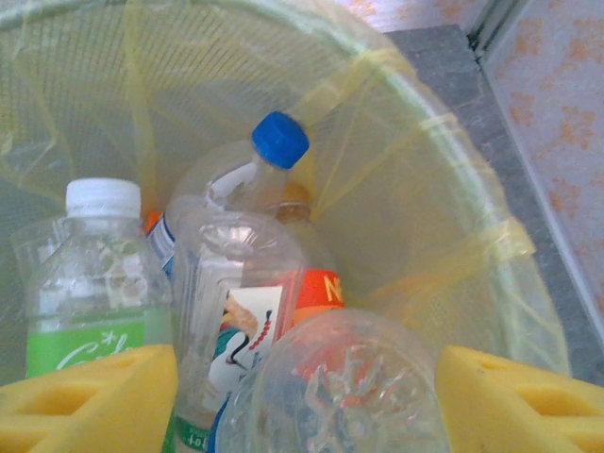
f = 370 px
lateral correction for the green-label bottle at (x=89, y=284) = Left.
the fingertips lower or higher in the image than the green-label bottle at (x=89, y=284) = Lower.
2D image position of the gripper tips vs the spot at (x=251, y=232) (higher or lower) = Lower.
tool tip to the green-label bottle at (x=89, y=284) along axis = 6.0 cm.
